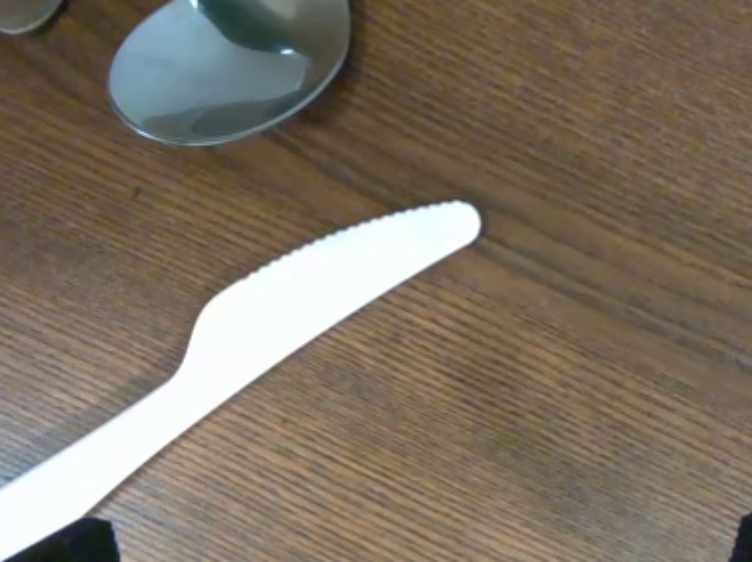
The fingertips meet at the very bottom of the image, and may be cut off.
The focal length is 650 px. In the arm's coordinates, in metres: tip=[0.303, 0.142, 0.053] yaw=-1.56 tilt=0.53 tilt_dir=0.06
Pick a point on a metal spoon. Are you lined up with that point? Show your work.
Metal spoon: pixel (232, 58)
Going straight down, the gripper lands at: (434, 478)
Gap right in the picture ≈ -0.047 m
Gap up in the picture ≈ 0.099 m
Picture right, in the arm's axes = (cos(yaw), sin(yaw)) = (cos(-1.56), sin(-1.56)) = (0.011, -1.000)
Picture up, in the arm's axes = (-sin(yaw), cos(yaw)) = (1.000, 0.011)
Move = gap right · picture right + gap up · picture up = -0.047 · (0.011, -1.000) + 0.099 · (1.000, 0.011) = (0.098, 0.048) m
Target = tip + move = (0.303, 0.142) + (0.098, 0.048) = (0.401, 0.190) m
Length of the move = √(0.098² + 0.048²) = 0.109 m
Lined up (within 0.02 m)? 0.109 ≥ 0.02, so no
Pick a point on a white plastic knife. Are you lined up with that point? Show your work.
White plastic knife: pixel (294, 299)
Going straight down, the gripper lands at: (434, 478)
Gap right in the picture ≈ -0.035 m
Gap up in the picture ≈ 0.043 m
Picture right, in the arm's axes = (cos(yaw), sin(yaw)) = (cos(-1.56), sin(-1.56)) = (0.011, -1.000)
Picture up, in the arm's axes = (-sin(yaw), cos(yaw)) = (1.000, 0.011)
Move = gap right · picture right + gap up · picture up = -0.035 · (0.011, -1.000) + 0.043 · (1.000, 0.011) = (0.043, 0.035) m
Target = tip + move = (0.303, 0.142) + (0.043, 0.035) = (0.346, 0.177) m
Length of the move = √(0.043² + 0.035²) = 0.055 m
Lined up (within 0.02 m)? 0.055 ≥ 0.02, so no
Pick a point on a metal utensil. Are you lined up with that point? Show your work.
Metal utensil: pixel (18, 12)
Going straight down, the gripper lands at: (434, 478)
Gap right in the picture ≈ -0.110 m
Gap up in the picture ≈ 0.118 m
Picture right, in the arm's axes = (cos(yaw), sin(yaw)) = (cos(-1.56), sin(-1.56)) = (0.011, -1.000)
Picture up, in the arm's axes = (-sin(yaw), cos(yaw)) = (1.000, 0.011)
Move = gap right · picture right + gap up · picture up = -0.110 · (0.011, -1.000) + 0.118 · (1.000, 0.011) = (0.117, 0.111) m
Target = tip + move = (0.303, 0.142) + (0.117, 0.111) = (0.420, 0.253) m
Length of the move = √(0.117² + 0.111²) = 0.161 m
Lined up (within 0.02 m)? 0.161 ≥ 0.02, so no
